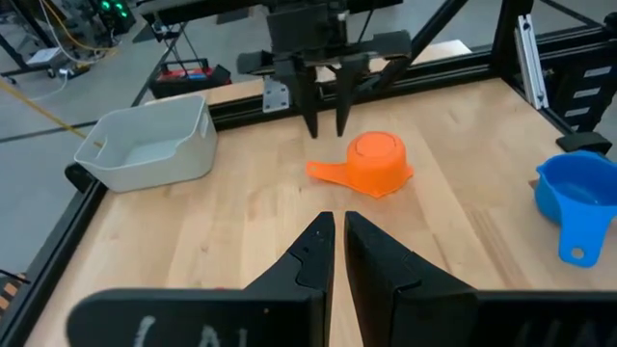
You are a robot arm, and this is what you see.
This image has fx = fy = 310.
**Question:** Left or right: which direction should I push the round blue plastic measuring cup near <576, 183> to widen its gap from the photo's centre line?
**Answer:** right

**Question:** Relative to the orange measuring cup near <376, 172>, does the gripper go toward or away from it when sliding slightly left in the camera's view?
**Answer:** away from

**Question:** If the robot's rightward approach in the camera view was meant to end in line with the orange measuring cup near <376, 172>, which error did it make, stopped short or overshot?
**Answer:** stopped short

